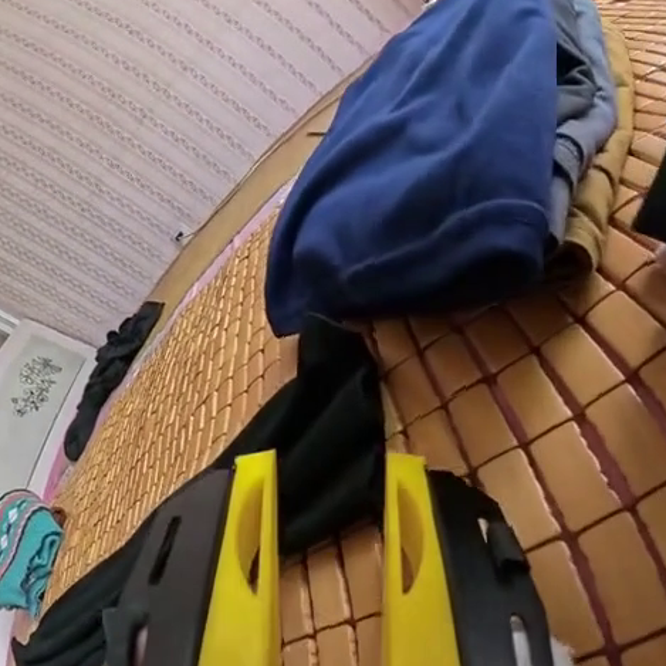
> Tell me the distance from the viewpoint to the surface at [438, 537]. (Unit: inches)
3.0 in
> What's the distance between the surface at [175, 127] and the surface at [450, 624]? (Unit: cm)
172.9 cm
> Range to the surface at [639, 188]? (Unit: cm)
15.5 cm
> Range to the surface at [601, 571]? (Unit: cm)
8.2 cm
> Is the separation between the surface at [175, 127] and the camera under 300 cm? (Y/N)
Y
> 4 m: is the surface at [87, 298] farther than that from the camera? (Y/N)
N
